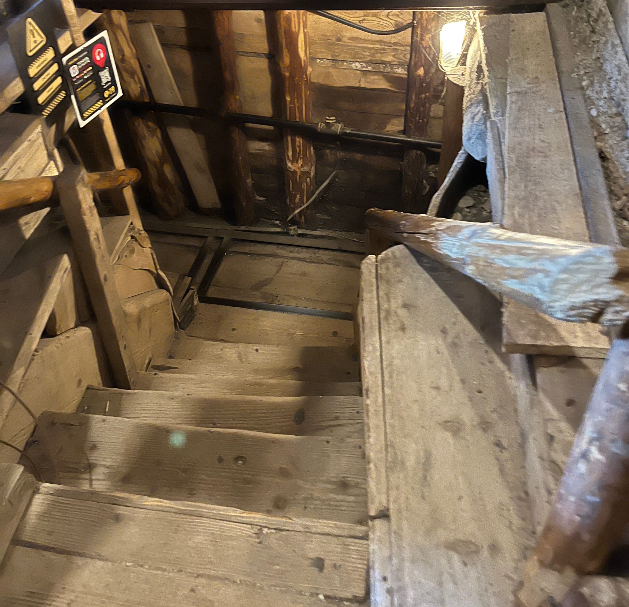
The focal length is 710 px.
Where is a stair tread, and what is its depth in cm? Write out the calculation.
Position in the image: (204, 465)
Edges: (28, 445), (363, 483)
Span in pixels = √((363 − 28)² + (483 − 445)²) = 337 px
Physical span ≈ 104.2 cm
Depth = focal length × physical span / span in pixels = 710 × 104.2 / 337 = 219.5 cm
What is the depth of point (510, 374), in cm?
193.9
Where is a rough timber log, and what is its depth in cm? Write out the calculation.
Position in the image: (296, 109)
Edges: (291, 10), (302, 226)
Span in pixels = √((302 − 291)² + (226 − 10)²) = 216 px
Physical span ≈ 118.8 cm
Depth = focal length × physical span / span in pixels = 710 × 118.8 / 216 = 390.5 cm
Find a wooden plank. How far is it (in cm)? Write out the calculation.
Position in the image: (201, 533)
Edges: (27, 515), (365, 565)
Span in pixels = √((365 − 27)² + (565 − 515)²) = 342 px
Physical span ≈ 91.5 cm
Depth = focal length × physical span / span in pixels = 710 × 91.5 / 342 = 190.0 cm
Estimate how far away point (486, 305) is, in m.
2.094
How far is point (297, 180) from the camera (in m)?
4.362
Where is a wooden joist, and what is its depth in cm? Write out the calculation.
Position in the image: (548, 176)
Edges: (528, 15), (553, 352)
Span in pixels = √((553 − 528)² + (352 − 15)²) = 338 px
Physical span ≈ 103.3 cm
Depth = focal length × physical span / span in pixels = 710 × 103.3 / 338 = 217.0 cm
